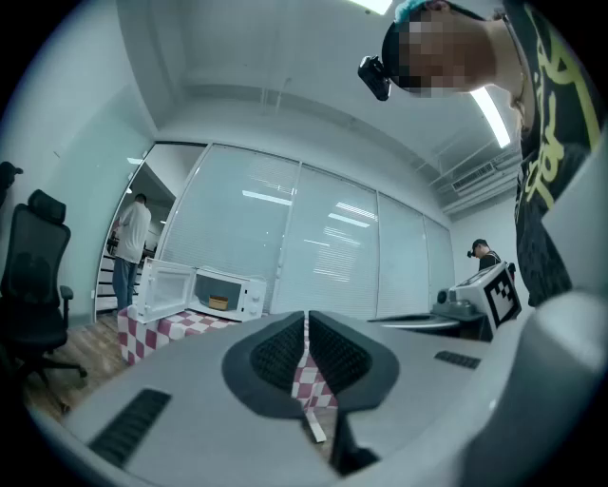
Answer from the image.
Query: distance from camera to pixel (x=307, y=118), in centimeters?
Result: About 176.9 cm.
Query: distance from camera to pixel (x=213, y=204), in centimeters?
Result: About 115.3 cm.
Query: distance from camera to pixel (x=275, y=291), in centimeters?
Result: About 112.5 cm.
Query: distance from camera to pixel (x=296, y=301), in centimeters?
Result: About 115.6 cm.
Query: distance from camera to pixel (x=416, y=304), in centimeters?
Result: About 151.9 cm.
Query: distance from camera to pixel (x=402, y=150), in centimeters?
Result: About 208.2 cm.
